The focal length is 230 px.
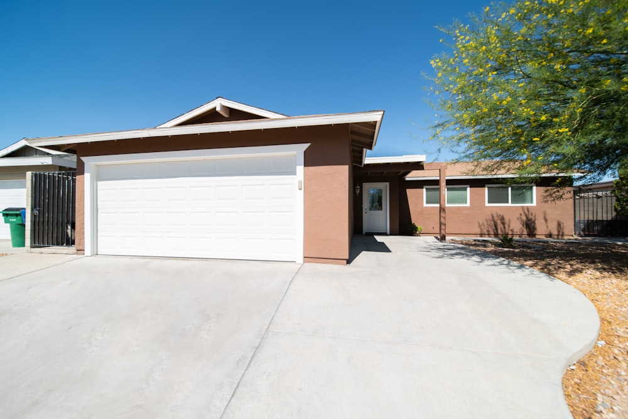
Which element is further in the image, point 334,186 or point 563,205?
point 563,205

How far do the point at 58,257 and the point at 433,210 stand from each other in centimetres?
1285

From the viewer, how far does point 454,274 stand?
14.8ft

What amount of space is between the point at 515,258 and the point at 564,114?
3719mm

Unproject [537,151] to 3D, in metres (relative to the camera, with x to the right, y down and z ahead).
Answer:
(4.77, -1.24, 4.95)

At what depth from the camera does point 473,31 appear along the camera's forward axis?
523 cm

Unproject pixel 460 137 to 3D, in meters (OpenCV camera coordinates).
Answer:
(3.58, -1.76, 5.67)

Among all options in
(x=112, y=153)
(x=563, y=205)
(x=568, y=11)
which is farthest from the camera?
(x=563, y=205)

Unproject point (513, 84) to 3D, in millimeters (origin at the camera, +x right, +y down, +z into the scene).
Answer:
(3888, -2437, 4535)

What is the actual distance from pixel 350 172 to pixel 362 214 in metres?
5.11

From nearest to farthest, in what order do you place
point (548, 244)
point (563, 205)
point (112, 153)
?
point (112, 153) → point (548, 244) → point (563, 205)

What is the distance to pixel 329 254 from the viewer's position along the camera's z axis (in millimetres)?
4957

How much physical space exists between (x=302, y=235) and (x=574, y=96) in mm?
5304

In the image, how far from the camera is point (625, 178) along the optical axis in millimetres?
7102

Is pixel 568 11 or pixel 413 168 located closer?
pixel 568 11

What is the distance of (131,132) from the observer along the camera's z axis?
5312mm

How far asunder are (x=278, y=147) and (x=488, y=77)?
4762mm

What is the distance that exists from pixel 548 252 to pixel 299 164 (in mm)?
7808

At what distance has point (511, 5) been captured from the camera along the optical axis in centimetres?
484

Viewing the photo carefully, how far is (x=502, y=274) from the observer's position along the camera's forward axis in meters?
4.61

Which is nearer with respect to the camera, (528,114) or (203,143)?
(528,114)

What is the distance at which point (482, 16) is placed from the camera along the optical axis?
16.9ft

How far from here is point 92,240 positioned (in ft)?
19.0
